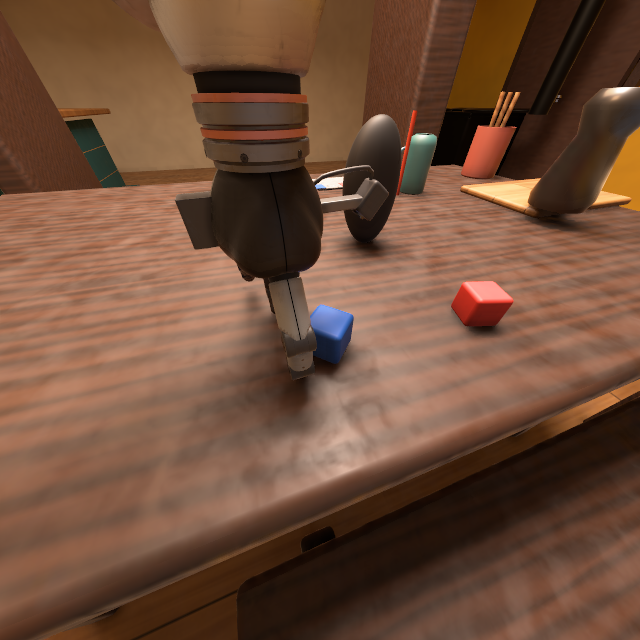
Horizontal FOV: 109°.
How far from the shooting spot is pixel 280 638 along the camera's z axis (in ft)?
0.92

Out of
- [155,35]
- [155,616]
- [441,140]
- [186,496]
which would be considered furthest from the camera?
[155,35]

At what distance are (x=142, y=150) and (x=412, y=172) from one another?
19.364ft

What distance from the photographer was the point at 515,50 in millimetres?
2618

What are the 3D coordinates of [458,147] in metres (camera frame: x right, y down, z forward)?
(1.514, -1.885, 2.481)

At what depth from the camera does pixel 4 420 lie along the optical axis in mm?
185

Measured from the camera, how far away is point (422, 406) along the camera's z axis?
19.5cm

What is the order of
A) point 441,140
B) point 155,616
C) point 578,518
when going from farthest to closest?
point 441,140, point 155,616, point 578,518

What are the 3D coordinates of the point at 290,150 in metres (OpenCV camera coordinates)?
(-0.015, -0.088, 0.117)

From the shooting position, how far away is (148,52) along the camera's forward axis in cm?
362.3

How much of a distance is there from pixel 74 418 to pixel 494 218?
2.495 feet

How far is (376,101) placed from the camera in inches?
57.20

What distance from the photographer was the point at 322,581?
31.4 cm

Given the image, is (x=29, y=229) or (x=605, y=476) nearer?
(x=605, y=476)

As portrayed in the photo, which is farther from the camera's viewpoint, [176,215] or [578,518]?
[176,215]

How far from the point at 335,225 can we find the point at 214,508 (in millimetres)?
483

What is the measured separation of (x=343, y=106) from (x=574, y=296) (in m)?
6.39

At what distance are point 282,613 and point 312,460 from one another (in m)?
0.31

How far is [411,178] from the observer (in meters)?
0.63

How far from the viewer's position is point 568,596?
0.30 m

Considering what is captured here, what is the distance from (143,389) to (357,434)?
19.3 cm

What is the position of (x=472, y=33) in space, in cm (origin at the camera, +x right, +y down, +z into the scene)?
(201.2, -378.0, 299.6)

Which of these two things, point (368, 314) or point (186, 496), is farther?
point (368, 314)
